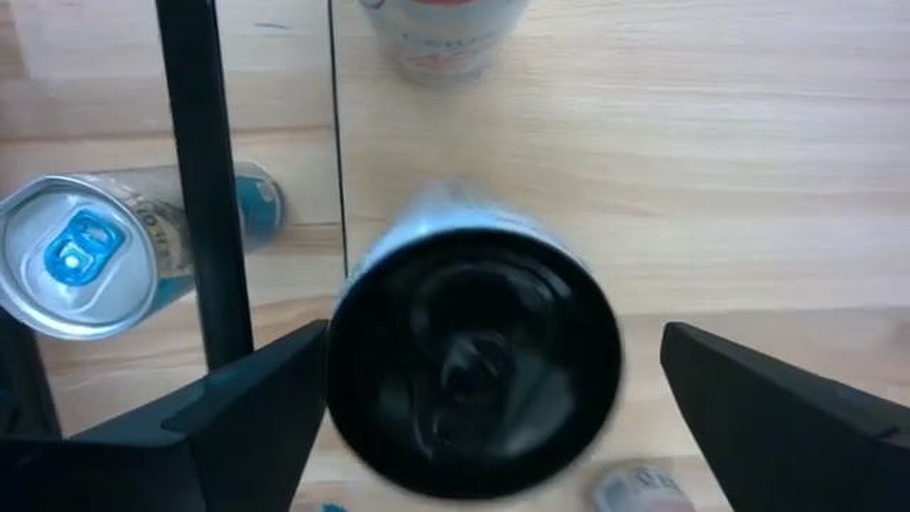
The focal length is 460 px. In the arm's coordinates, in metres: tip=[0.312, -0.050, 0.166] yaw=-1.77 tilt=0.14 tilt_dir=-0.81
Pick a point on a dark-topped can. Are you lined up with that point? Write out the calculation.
Dark-topped can: pixel (477, 367)
Where the gripper would land: (501, 340)
Gap right in the picture ≈ -0.007 m
Gap up in the picture ≈ 0.002 m
Picture right, in the arm's axes = (cos(yaw), sin(yaw)) = (cos(-1.77), sin(-1.77)) = (-0.198, -0.980)
Picture up, in the arm's axes = (-sin(yaw), cos(yaw)) = (0.980, -0.198)
Move = gap right * picture right + gap up * picture up = -0.007 * (-0.198, -0.980) + 0.002 * (0.980, -0.198) = (0.003, 0.006) m
Target = tip + move = (0.312, -0.050) + (0.003, 0.006) = (0.315, -0.044) m
Distance to move = sqrt(0.003^2 + 0.006^2) = 0.007 m
Lined up (within 0.02 m)? 0.007 < 0.02, so yes
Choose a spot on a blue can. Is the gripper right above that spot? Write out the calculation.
Blue can: pixel (86, 256)
Where the gripper would land: (501, 340)
Gap right in the picture ≈ -0.122 m
Gap up in the picture ≈ 0.013 m
Picture right, in the arm's axes = (cos(yaw), sin(yaw)) = (cos(-1.77), sin(-1.77)) = (-0.198, -0.980)
Picture up, in the arm's axes = (-sin(yaw), cos(yaw)) = (0.980, -0.198)
Move = gap right * picture right + gap up * picture up = -0.122 * (-0.198, -0.980) + 0.013 * (0.980, -0.198) = (0.037, 0.117) m
Target = tip + move = (0.312, -0.050) + (0.037, 0.117) = (0.349, 0.067) m
Distance to move = sqrt(0.037^2 + 0.117^2) = 0.123 m
Lined up (within 0.02 m)? 0.123 >= 0.02, so no
